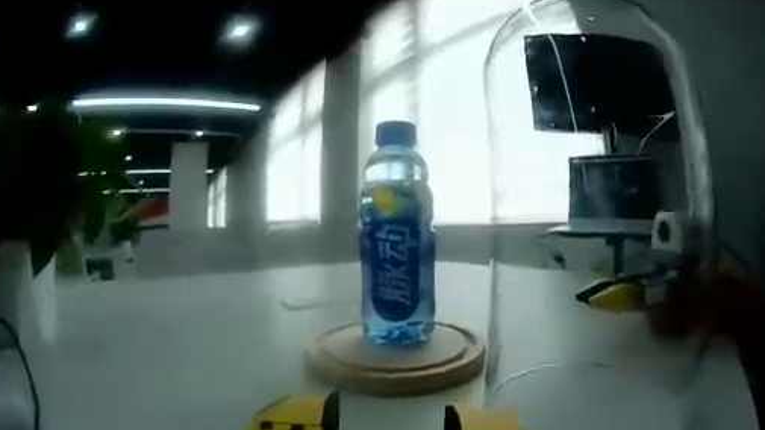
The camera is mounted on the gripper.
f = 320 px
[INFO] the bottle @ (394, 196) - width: 0.07 meters
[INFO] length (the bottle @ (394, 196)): 0.21 meters
